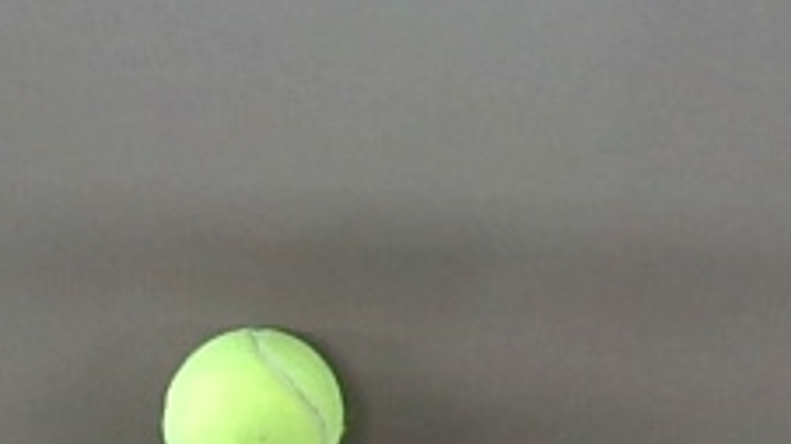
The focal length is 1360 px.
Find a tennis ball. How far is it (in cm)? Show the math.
Pixel: (257, 414)
Edges: (166, 419), (341, 419)
Apparent size = 341 - 166 = 175 px
True size ~ 6.6 cm
Distance = focal length * true size / apparent size = 1360 * 6.6 / 175 = 51.3 cm
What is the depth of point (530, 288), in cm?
52.8
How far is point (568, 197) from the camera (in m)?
0.524
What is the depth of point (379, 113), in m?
0.521
